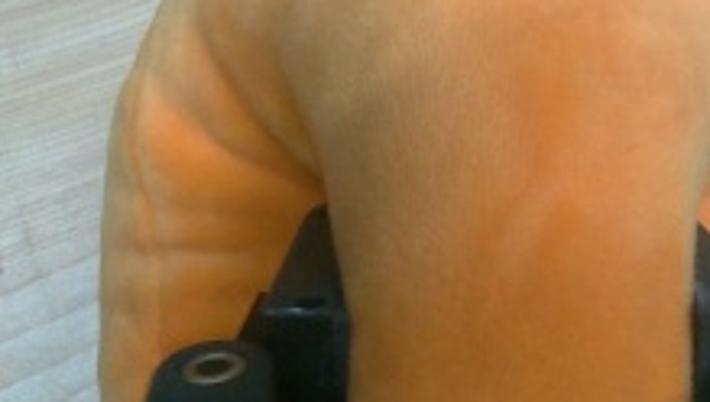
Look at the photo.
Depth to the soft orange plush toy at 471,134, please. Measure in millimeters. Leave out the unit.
75
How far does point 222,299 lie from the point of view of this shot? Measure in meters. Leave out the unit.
0.112
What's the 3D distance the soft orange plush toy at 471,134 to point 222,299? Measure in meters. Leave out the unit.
0.054
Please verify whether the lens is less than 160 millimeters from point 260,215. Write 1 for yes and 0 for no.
1
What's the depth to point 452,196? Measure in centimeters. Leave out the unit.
7.5
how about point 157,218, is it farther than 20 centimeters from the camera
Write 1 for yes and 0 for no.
0
